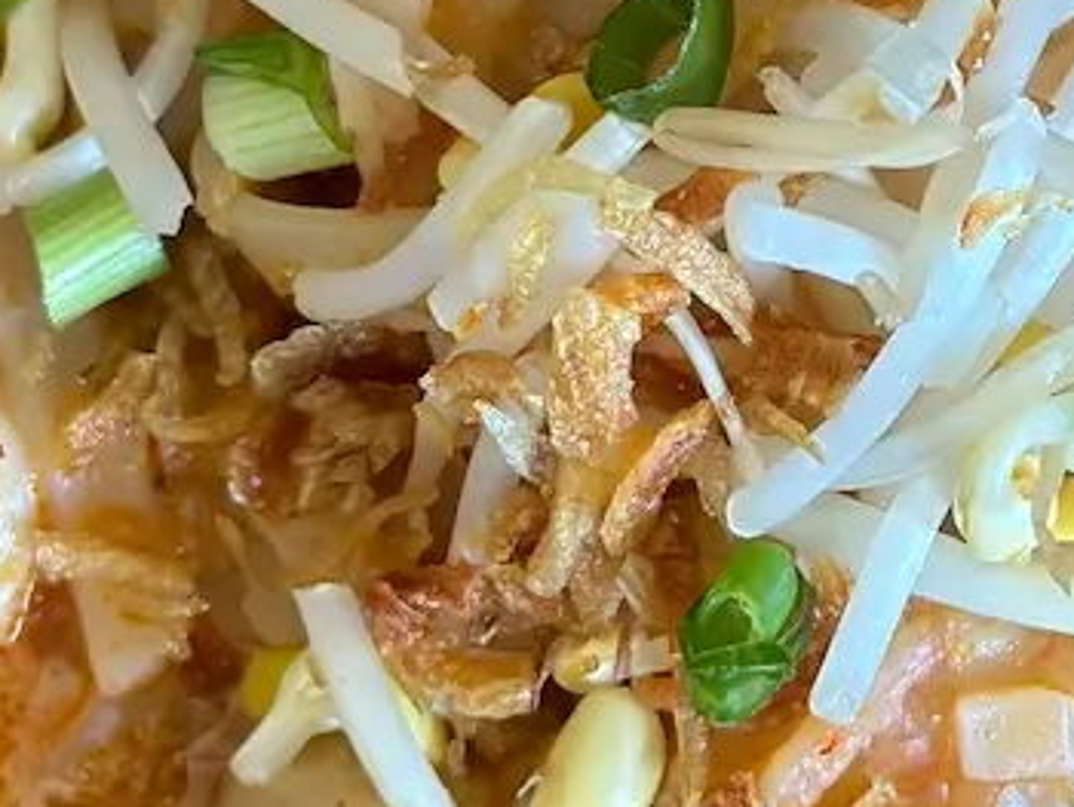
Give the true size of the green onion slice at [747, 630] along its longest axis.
around 1.3cm
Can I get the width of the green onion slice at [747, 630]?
around 0.9cm
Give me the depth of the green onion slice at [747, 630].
around 24.6cm
